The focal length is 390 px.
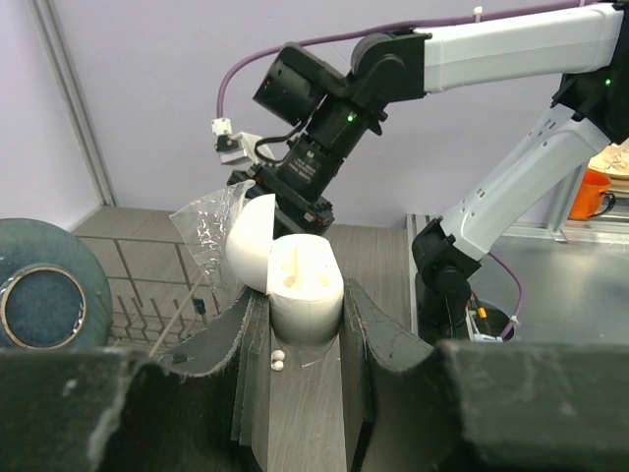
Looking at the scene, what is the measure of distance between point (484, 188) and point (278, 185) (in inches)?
10.07

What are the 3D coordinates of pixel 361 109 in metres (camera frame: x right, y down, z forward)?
(0.044, -0.123, 0.369)

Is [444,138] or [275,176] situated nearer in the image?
[275,176]

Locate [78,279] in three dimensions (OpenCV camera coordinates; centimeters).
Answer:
(-28.4, 5.0, 45.7)

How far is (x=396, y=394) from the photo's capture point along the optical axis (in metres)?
0.046

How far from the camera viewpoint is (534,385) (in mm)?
32

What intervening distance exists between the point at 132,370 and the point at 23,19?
37.23 inches

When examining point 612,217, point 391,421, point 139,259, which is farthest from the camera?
point 612,217

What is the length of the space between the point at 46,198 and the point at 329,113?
0.706m

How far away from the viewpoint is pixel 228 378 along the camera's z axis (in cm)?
6.0

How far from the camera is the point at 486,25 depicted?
346 mm

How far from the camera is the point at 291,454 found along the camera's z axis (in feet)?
1.366

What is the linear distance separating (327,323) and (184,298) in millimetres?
562

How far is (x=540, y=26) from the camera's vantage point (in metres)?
0.343

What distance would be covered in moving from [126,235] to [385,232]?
0.539 meters

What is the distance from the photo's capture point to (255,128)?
0.794 meters

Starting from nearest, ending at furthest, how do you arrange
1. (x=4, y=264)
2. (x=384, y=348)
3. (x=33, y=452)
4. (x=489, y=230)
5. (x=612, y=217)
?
1. (x=33, y=452)
2. (x=384, y=348)
3. (x=4, y=264)
4. (x=489, y=230)
5. (x=612, y=217)

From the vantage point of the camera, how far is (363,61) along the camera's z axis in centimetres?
34.1

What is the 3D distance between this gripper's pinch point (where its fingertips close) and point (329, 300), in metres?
0.035

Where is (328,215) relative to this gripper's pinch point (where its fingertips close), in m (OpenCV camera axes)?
(0.018, -0.043, 0.286)

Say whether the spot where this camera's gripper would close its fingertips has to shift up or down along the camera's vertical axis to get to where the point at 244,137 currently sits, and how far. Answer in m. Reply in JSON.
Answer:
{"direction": "up", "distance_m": 0.133}

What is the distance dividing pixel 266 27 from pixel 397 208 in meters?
0.441

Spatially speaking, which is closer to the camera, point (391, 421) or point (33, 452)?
point (33, 452)

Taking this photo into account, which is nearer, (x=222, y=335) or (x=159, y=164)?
(x=222, y=335)

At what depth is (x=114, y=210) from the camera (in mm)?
891

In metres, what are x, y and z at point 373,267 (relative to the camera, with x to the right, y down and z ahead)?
(0.105, 0.054, 0.695)

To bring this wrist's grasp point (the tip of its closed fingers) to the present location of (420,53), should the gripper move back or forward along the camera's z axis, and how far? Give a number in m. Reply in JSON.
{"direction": "forward", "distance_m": 0.193}
